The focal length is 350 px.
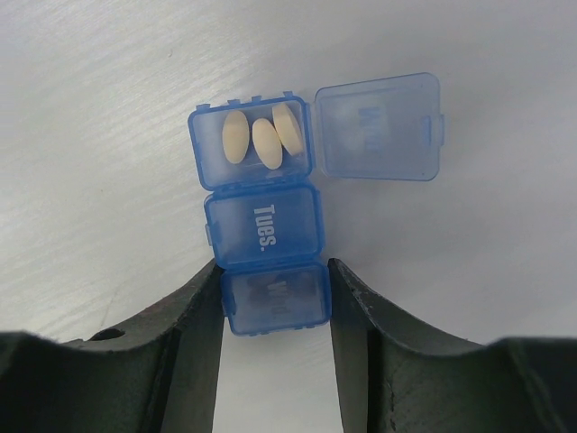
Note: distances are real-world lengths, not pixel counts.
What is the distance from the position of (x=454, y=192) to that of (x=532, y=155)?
0.032m

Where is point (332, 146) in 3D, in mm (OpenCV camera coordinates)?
(14, -24, 117)

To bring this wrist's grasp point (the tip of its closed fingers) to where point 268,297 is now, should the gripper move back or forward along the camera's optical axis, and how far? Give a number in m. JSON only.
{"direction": "back", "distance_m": 0.021}

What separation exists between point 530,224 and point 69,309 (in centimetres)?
20.7

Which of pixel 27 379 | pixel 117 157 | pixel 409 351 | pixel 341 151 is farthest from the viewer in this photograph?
pixel 117 157

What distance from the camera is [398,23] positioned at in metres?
0.123

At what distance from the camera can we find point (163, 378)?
0.214 ft

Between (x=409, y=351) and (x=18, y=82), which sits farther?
(x=18, y=82)

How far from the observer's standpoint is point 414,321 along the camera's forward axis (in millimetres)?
85

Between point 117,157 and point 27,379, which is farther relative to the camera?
point 117,157

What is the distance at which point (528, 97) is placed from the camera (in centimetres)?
13.0

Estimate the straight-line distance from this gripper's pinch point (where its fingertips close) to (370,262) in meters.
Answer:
0.039

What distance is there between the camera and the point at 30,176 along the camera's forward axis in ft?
0.467

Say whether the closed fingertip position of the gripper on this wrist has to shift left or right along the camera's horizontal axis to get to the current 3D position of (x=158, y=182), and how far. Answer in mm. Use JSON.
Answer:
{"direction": "left", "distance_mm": 49}

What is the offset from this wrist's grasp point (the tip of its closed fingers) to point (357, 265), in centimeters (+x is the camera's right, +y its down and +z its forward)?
(3.4, 0.0, 0.4)

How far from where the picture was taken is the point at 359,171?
115 mm

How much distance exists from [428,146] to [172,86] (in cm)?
9.3

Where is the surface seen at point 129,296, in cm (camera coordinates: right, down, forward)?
(-7.2, 3.5, 16.0)

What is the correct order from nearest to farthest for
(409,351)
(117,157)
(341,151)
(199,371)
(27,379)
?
(27,379), (409,351), (199,371), (341,151), (117,157)

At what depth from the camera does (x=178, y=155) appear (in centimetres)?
13.9

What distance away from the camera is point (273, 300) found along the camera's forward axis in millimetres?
128

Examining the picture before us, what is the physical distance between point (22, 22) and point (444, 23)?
15.0 cm

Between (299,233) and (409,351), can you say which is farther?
(299,233)

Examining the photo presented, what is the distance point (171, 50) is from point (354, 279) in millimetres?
104

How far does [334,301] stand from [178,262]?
0.230ft

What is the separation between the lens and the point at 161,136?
0.449 feet

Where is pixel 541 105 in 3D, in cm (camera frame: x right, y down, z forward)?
(9.5, -4.3, 13.1)
